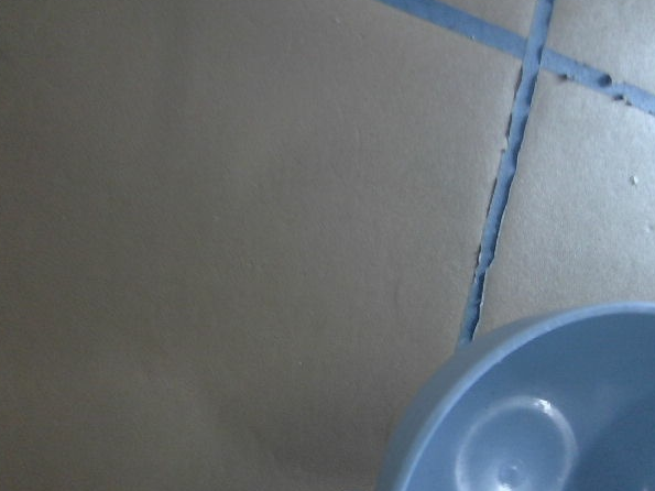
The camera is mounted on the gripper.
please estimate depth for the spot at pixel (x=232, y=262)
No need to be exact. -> It's about 19 cm away.
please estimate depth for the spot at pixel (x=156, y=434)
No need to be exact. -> It's about 19 cm away.
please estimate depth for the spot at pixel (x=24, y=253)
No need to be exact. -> It's about 17 cm away.
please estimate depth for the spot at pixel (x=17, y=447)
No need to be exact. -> It's about 17 cm away.
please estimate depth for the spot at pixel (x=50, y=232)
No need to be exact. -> It's about 17 cm away.
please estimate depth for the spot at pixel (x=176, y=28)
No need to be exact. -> It's about 18 cm away.
